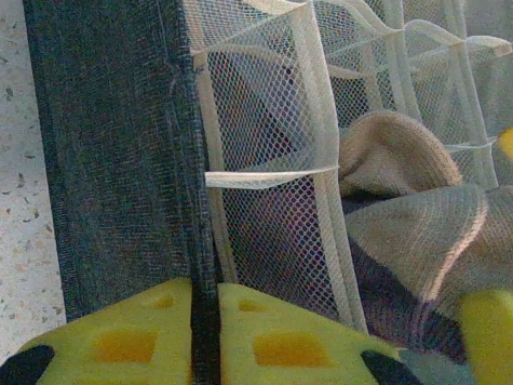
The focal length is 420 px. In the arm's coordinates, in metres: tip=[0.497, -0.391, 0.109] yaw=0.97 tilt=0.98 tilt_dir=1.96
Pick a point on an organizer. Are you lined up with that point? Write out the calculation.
Organizer: pixel (113, 107)
Where the gripper would land if lowered vertically: (83, 293)
Error right in the picture ≈ -0.013 m (measured in the arm's xy plane; from this camera angle, the point appears right of the landing spot)
Error up in the picture ≈ 0.052 m
Picture right, in the arm's axes = (cos(yaw), sin(yaw)) = (cos(0.97), sin(0.97)) = (0.565, 0.825)
Picture up, in the arm's axes = (-sin(yaw), cos(yaw)) = (-0.825, 0.565)
Move = error right · picture right + error up · picture up = -0.013 · (0.565, 0.825) + 0.052 · (-0.825, 0.565) = (-0.050, 0.019) m
New position = tip + move = (0.497, -0.391) + (-0.050, 0.019) = (0.447, -0.372) m
Length of the move = √((-0.050)² + 0.019²) = 0.053 m
Lined up (within 0.02 m)? 0.053 ≥ 0.02, so no
